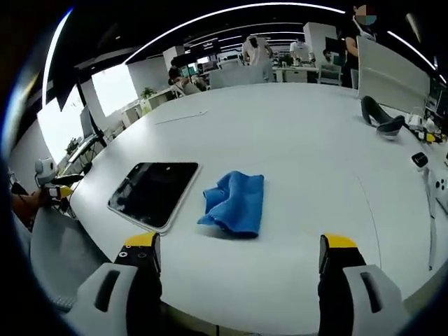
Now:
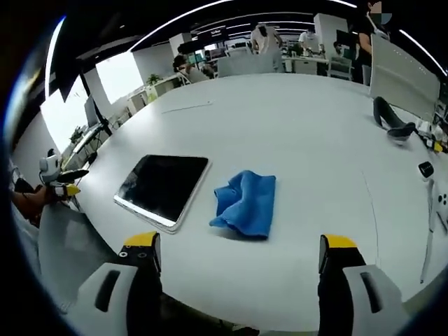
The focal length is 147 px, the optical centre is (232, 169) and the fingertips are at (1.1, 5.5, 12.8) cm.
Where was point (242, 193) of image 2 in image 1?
[230, 192]
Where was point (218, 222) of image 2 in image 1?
[205, 220]
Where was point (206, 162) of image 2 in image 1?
[196, 167]
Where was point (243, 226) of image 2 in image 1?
[231, 223]
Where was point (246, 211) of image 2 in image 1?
[234, 208]
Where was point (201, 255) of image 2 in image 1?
[190, 255]
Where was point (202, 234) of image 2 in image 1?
[191, 235]
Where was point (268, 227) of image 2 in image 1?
[257, 225]
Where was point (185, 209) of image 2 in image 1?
[175, 212]
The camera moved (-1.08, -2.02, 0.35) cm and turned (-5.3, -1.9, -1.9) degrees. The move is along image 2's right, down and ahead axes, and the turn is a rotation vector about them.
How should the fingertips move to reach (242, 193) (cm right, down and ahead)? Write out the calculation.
Match in image 1: (230, 192)
Lens distortion: small
Corrected for the turn = (230, 192) rotated by (5.3, 1.9, 1.9) degrees = (234, 178)
Disparity in y = 178 − 193 = -15 px
Pixels from centre = 178 − 169 = 9 px
Depth = (focal length × move down − pixels from centre × move ahead) ÷ disparity = (147 × (-2.02) − 9 × 0.35) ÷ (-15) = (-296.94 − 3.15) ÷ (-15) = -300.09 ÷ (-15) = 20.0 cm
Right of the camera = (x − centre x) × depth ÷ focal length = (242 − 232) × 20.0 ÷ 147 = 1.4 cm
Down from the camera = (y − centre y) × depth ÷ focal length = (193 − 169) × 20.0 ÷ 147 = 3.3 cm
From the fingertips = (right, down, depth) − fingertips = (1.4, 3.3, 20.0) − (1.1, 5.5, 12.8) = (0.3, -2.2, 7.2) cm
Is that point where the fingertips would close? no
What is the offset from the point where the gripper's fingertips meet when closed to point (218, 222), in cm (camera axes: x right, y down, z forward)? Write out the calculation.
Match in image 1: (205, 220)
Lens distortion: small
Corrected for the turn = (205, 220) rotated by (5.3, 1.9, 1.9) degrees = (209, 204)
Disparity in y = 204 − 222 = -18 px
Pixels from centre = 204 − 169 = 35 px
Depth = (focal length × move down − pixels from centre × move ahead) ÷ disparity = (147 × (-2.02) − 35 × 0.35) ÷ (-18) = (-296.94 − 12.25) ÷ (-18) = -309.19 ÷ (-18) = 17.2 cm
Right of the camera ≈ -1.8 cm
Down from the camera ≈ 6.4 cm
From the fingertips = (right, down, depth) − fingertips = (-1.8, 6.4, 17.2) − (1.1, 5.5, 12.8) = (-2.9, 0.9, 4.4) cm
Is that point where the fingertips would close? no
